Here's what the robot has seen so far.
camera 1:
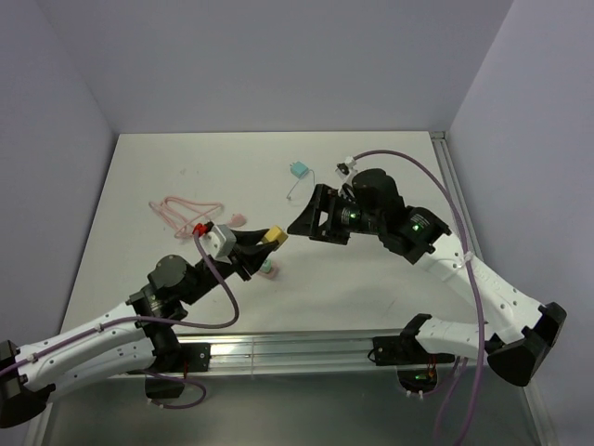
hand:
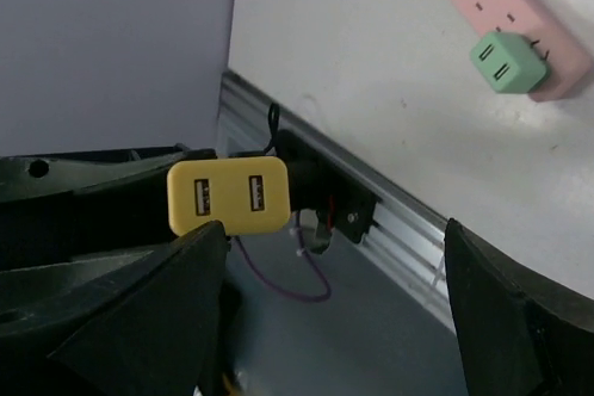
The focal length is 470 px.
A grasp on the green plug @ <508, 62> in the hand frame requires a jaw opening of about 52mm.
